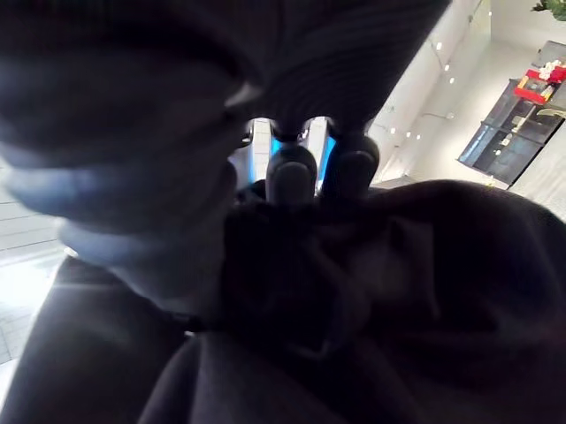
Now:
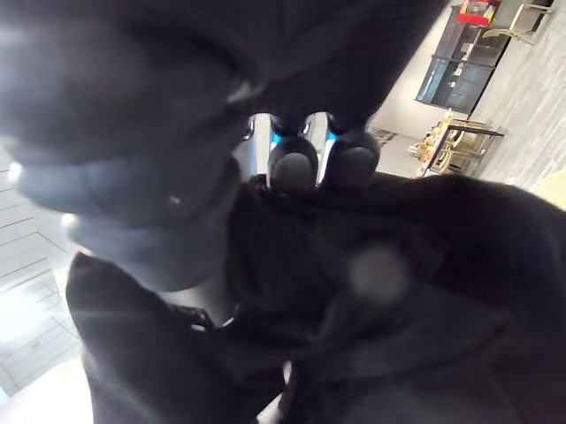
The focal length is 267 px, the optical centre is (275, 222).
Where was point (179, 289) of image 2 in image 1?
on the gripper
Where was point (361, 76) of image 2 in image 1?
on the gripper
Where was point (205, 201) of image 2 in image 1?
on the gripper
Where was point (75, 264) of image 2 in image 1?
on the gripper
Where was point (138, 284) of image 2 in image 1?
on the gripper
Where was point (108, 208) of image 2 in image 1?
on the gripper
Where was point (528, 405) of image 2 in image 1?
out of view
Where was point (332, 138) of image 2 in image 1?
on the gripper
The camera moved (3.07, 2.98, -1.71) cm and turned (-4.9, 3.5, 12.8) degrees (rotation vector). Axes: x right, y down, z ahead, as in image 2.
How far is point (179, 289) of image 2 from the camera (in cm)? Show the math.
In image 1: it moves with the camera, so can't triangulate
Depth by eye ≈ 6.9 cm
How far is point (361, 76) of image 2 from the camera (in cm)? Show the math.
In image 1: it moves with the camera, so can't triangulate
Depth by eye ≈ 6.2 cm
